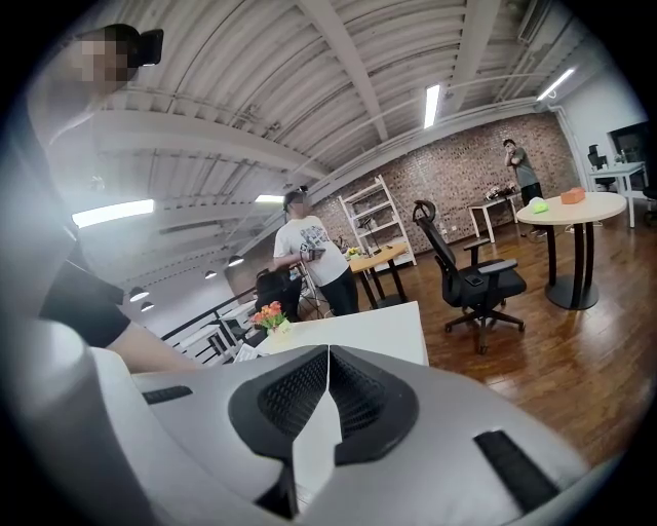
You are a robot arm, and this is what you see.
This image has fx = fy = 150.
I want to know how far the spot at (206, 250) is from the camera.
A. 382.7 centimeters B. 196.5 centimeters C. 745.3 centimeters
A
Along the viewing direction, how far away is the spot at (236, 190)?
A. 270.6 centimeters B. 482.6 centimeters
A
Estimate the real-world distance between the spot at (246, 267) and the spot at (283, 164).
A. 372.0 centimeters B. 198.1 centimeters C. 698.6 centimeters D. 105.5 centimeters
A
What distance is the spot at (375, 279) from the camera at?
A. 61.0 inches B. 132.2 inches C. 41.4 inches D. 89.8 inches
D
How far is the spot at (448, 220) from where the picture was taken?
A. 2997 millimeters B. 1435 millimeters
A
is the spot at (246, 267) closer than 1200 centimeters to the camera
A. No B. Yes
B
